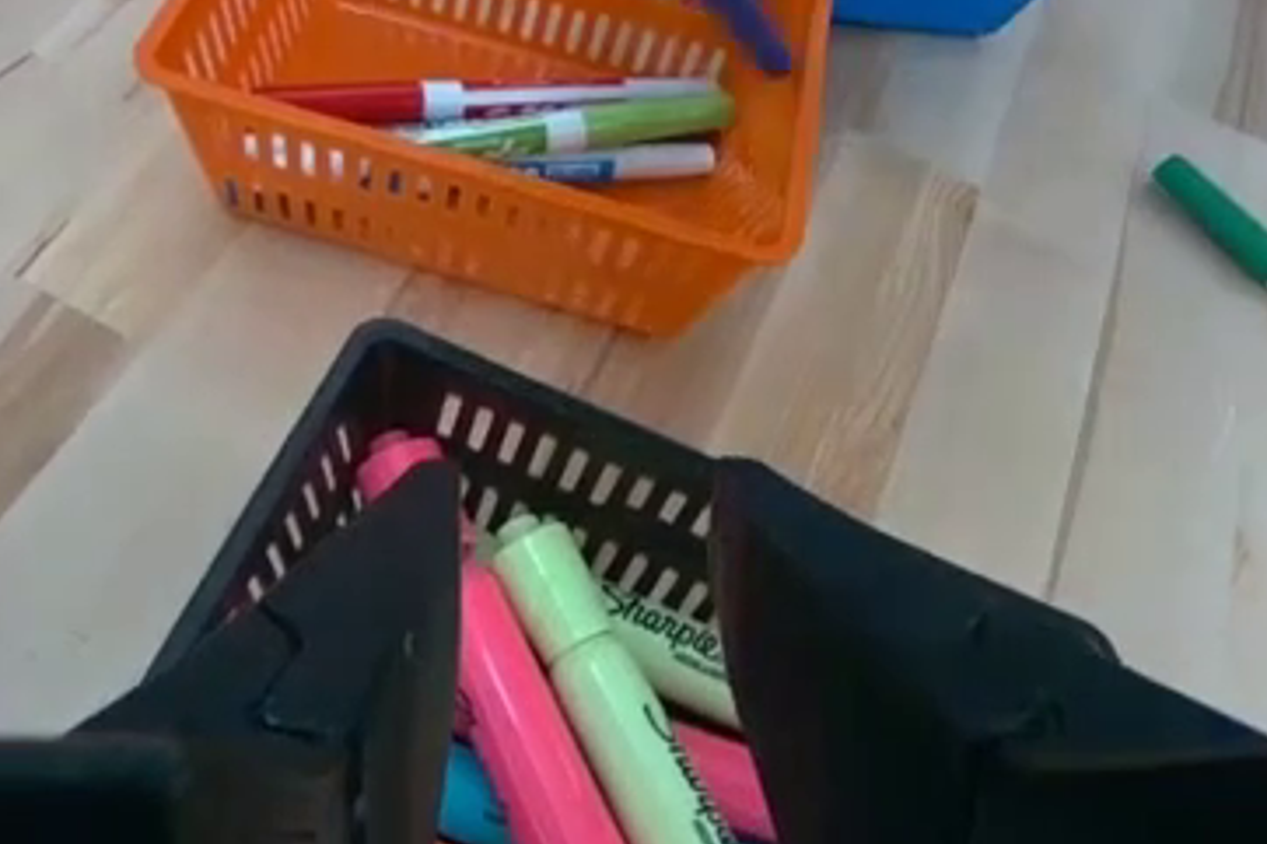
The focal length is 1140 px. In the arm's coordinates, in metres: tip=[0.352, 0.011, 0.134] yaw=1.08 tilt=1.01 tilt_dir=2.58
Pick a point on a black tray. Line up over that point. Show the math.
Black tray: pixel (519, 457)
Going straight down, the gripper lands at: (473, 833)
Gap right in the picture ≈ 0.007 m
Gap up in the picture ≈ 0.065 m
Picture right, in the arm's axes = (cos(yaw), sin(yaw)) = (cos(1.08), sin(1.08)) = (0.471, 0.882)
Picture up, in the arm's axes = (-sin(yaw), cos(yaw)) = (-0.882, 0.471)
Move = gap right · picture right + gap up · picture up = 0.007 · (0.471, 0.882) + 0.065 · (-0.882, 0.471) = (-0.054, 0.037) m
Target = tip + move = (0.352, 0.011) + (-0.054, 0.037) = (0.298, 0.048) m
Distance to move = √((-0.054)² + 0.037²) = 0.065 m
Already lined up (within 0.02 m)? 0.065 ≥ 0.02, so no
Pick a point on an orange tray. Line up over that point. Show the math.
Orange tray: pixel (519, 124)
Going straight down, the gripper lands at: (473, 833)
Gap right in the picture ≈ 0.010 m
Gap up in the picture ≈ 0.173 m
Picture right, in the arm's axes = (cos(yaw), sin(yaw)) = (cos(1.08), sin(1.08)) = (0.471, 0.882)
Picture up, in the arm's axes = (-sin(yaw), cos(yaw)) = (-0.882, 0.471)
Move = gap right · picture right + gap up · picture up = 0.010 · (0.471, 0.882) + 0.173 · (-0.882, 0.471) = (-0.148, 0.090) m
Target = tip + move = (0.352, 0.011) + (-0.148, 0.090) = (0.204, 0.101) m
Distance to move = √((-0.148)² + 0.090²) = 0.173 m
Already lined up (within 0.02 m)? 0.173 ≥ 0.02, so no
